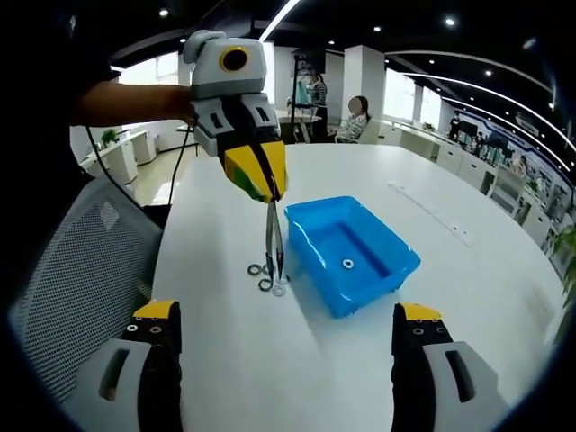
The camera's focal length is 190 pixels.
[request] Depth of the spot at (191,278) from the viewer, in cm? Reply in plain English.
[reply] From the lens, the spot at (191,278) is about 22.5 centimeters away.
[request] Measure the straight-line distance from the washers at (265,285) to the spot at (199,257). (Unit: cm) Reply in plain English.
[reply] The estimated distance from the spot at (199,257) to the washers at (265,285) is 11.1 centimeters.
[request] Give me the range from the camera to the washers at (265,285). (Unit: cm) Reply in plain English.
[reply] The washers at (265,285) sits 22.6 centimeters from the camera.
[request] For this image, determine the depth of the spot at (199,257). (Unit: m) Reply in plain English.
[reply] The camera is separated from the spot at (199,257) by 0.257 meters.
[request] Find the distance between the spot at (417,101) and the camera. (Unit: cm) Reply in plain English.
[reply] The range from the camera to the spot at (417,101) is 387.1 centimeters.
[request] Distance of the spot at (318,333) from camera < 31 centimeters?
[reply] yes
